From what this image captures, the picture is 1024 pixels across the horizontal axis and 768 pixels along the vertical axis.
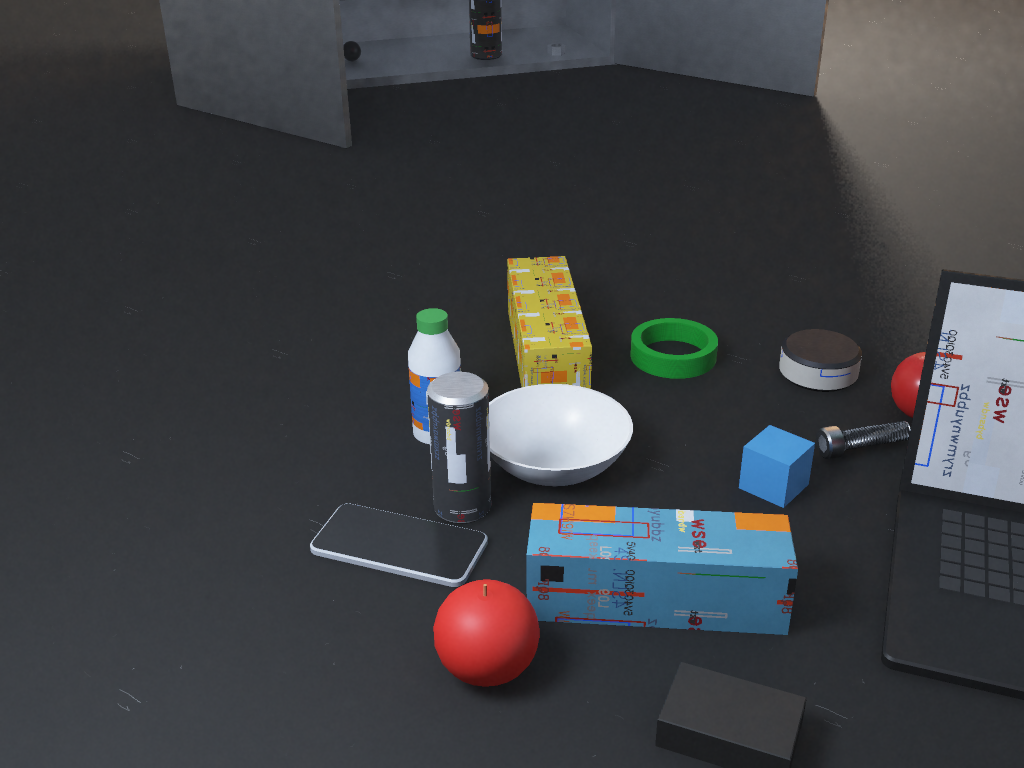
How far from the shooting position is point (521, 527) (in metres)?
1.008

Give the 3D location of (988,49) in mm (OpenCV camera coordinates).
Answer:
(1013, -711, 2371)

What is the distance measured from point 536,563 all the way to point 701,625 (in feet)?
0.470

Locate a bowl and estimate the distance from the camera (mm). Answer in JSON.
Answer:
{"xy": [557, 433], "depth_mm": 1125}

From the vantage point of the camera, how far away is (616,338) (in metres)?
1.307

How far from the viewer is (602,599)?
0.886m

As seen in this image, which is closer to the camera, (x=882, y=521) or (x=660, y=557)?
(x=660, y=557)

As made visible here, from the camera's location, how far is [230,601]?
92.9cm

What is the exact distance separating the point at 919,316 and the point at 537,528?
2.233ft

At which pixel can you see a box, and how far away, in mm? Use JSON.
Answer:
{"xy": [661, 568], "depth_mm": 864}

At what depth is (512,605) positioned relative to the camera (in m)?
0.820

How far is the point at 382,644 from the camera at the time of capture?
34.81 inches

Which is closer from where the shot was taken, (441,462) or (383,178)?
(441,462)

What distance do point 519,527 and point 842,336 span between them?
0.461m

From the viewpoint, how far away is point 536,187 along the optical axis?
5.641ft

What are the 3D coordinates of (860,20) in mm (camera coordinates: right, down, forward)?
(812, -847, 2598)

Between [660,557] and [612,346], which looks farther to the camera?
[612,346]

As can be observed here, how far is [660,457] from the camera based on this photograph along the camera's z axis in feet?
3.608

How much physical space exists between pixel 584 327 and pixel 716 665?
1.415ft
